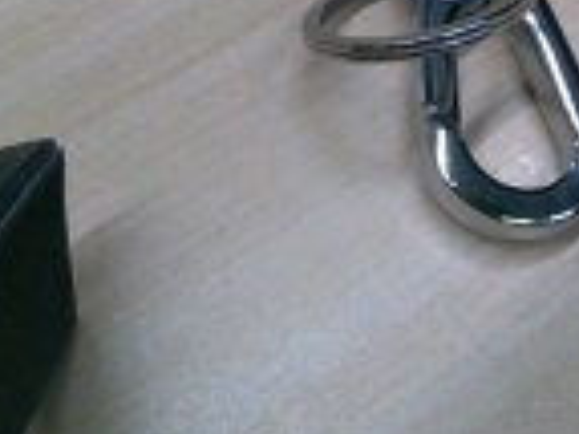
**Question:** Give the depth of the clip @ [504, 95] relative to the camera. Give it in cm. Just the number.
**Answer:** 11.5

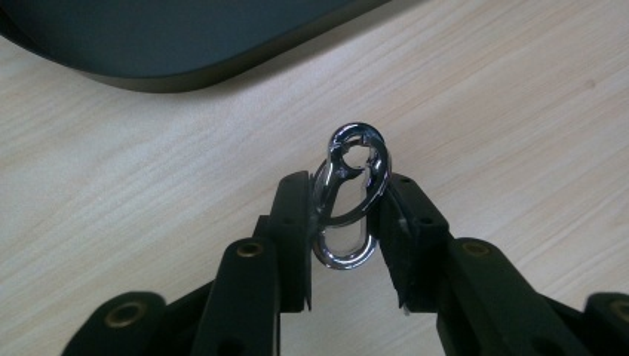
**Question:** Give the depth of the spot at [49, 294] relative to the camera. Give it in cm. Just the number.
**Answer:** 14.8

